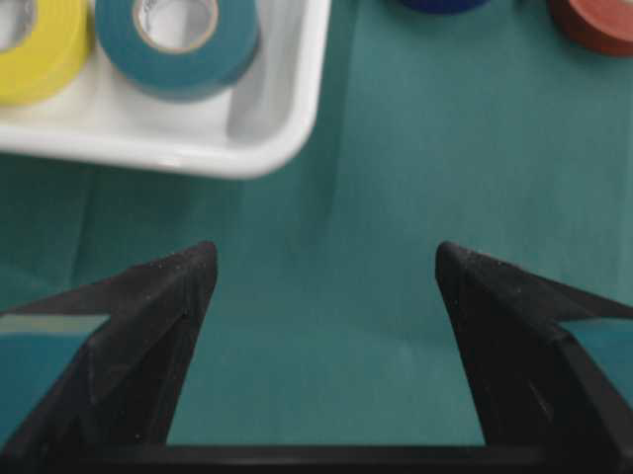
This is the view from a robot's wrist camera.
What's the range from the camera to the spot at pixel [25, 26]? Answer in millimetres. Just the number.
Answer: 292
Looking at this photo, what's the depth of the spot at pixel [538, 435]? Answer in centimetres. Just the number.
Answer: 12.0
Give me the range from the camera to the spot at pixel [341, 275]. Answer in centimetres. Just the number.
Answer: 28.3
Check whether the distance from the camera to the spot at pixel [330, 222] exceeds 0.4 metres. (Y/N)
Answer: N.
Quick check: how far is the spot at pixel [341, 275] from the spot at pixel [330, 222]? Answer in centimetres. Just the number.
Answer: 2.4
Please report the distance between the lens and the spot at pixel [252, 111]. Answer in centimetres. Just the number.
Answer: 28.9
